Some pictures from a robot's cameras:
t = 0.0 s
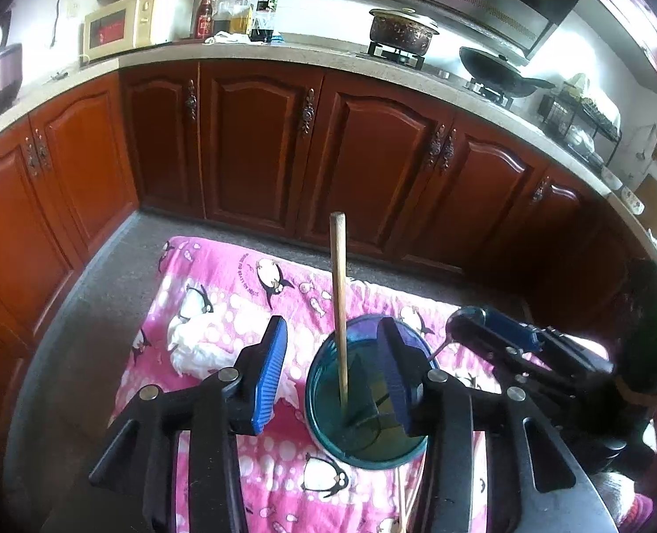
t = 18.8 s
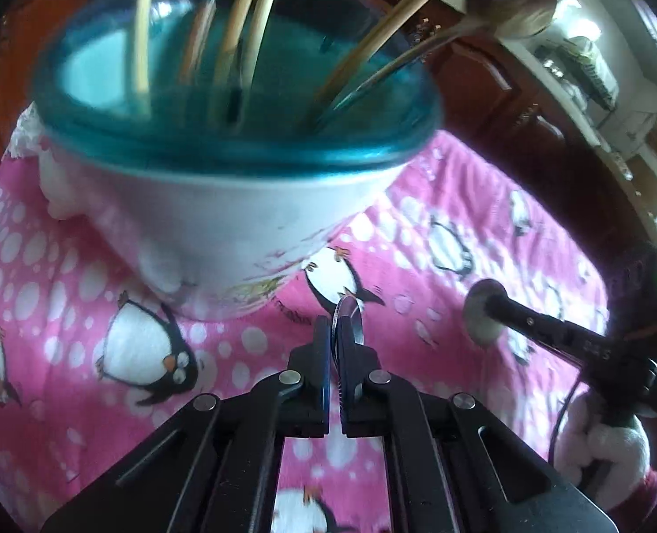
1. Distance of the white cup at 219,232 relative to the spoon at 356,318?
8.8 cm.
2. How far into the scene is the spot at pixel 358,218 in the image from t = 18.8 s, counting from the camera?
19.0 cm.
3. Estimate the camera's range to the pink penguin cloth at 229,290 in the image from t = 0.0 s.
32.0 cm.
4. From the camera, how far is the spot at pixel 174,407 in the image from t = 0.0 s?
6.7 cm.
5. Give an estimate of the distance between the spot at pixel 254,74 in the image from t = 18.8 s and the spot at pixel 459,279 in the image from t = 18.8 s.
20.3 cm.
